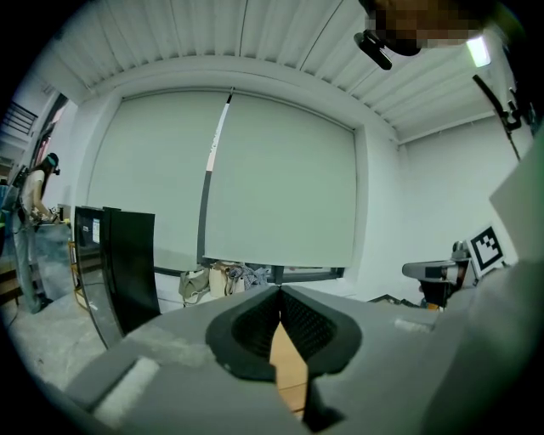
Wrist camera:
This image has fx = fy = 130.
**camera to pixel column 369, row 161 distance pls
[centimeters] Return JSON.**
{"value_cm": 128.3}

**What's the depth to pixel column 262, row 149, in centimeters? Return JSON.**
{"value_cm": 117.7}

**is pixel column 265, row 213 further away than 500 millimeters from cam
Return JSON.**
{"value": true}

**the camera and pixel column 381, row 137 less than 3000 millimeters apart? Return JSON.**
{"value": true}

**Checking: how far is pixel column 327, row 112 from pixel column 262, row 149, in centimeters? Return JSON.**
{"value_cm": 102.9}

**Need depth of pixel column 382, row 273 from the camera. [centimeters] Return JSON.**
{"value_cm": 140.7}

